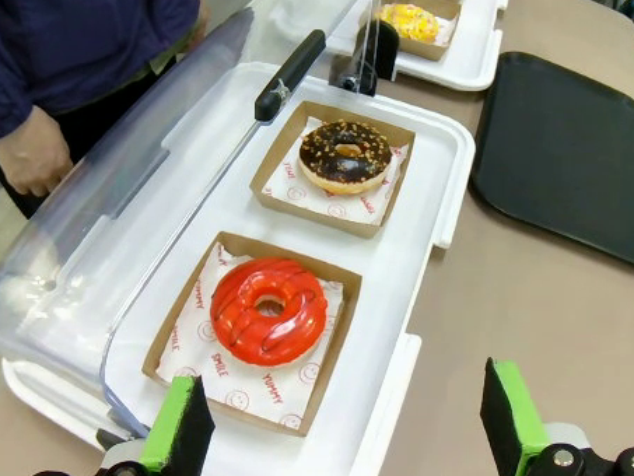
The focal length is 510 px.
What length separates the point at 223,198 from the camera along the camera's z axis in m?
0.494

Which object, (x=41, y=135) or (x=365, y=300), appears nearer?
(x=365, y=300)

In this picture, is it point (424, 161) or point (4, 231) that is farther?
point (4, 231)

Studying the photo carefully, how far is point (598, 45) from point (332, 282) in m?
0.714

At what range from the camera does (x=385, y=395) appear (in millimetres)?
360

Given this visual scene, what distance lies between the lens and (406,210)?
1.628ft

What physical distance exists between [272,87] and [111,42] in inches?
14.67

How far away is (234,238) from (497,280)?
0.814ft

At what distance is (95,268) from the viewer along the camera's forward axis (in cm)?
23.7

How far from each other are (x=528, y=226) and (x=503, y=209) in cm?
3.3

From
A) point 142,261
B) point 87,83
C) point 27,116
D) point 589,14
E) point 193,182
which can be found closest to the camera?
point 142,261

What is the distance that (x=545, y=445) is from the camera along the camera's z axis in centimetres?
9.7

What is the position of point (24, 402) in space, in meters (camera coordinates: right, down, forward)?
(-0.226, 0.129, 0.335)

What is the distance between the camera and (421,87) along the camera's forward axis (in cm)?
62.7

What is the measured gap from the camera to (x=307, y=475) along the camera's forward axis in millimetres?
342

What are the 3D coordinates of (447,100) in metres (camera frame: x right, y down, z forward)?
(0.166, -0.175, 0.616)

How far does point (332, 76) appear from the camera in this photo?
1.819 feet

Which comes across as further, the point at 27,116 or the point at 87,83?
the point at 87,83

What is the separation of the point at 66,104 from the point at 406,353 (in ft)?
1.609

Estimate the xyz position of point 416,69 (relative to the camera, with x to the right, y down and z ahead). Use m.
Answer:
(0.128, -0.215, 0.616)

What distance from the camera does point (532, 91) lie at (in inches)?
25.69

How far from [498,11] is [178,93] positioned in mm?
694

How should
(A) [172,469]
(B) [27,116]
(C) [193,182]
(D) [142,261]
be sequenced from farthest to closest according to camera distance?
1. (B) [27,116]
2. (C) [193,182]
3. (D) [142,261]
4. (A) [172,469]
